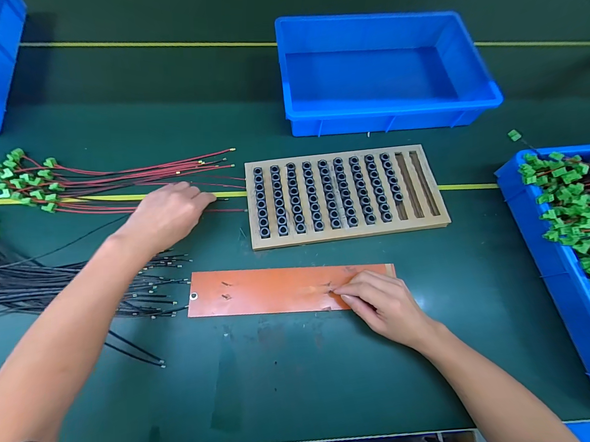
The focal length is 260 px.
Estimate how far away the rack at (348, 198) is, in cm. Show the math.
Endpoints: (248, 207), (437, 184)
Real span ≈ 36.3 cm
Span in the image = √((437 - 248)² + (207 - 184)²) = 190 px
Depth = focal length · real span / span in the image = 260 · 36.3 / 190 = 49.7 cm
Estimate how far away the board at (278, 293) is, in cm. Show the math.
Endpoints: (190, 287), (395, 276)
Real span ≈ 34.1 cm
Span in the image = √((395 - 190)² + (287 - 276)²) = 205 px
Depth = focal length · real span / span in the image = 260 · 34.1 / 205 = 43.2 cm
